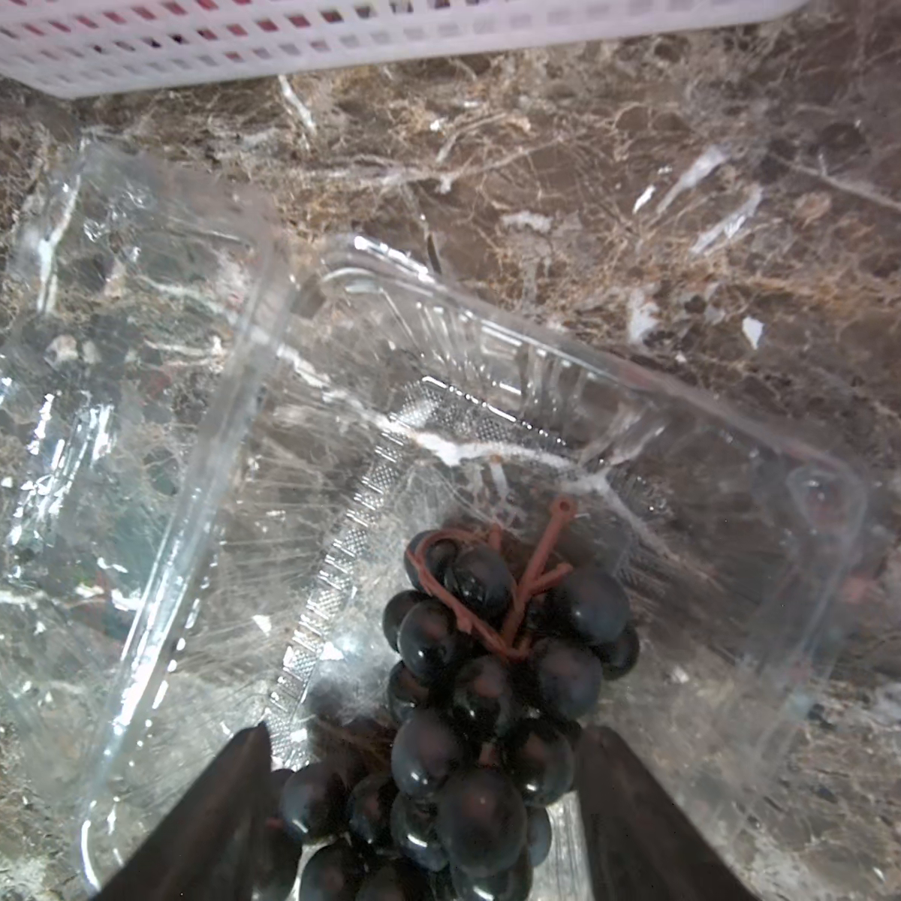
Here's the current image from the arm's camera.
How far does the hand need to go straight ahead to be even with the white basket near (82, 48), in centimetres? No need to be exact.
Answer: 14 centimetres
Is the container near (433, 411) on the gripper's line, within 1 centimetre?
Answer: No
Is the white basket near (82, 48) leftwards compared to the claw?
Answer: Yes
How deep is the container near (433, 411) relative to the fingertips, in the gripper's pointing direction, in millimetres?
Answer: 100 millimetres
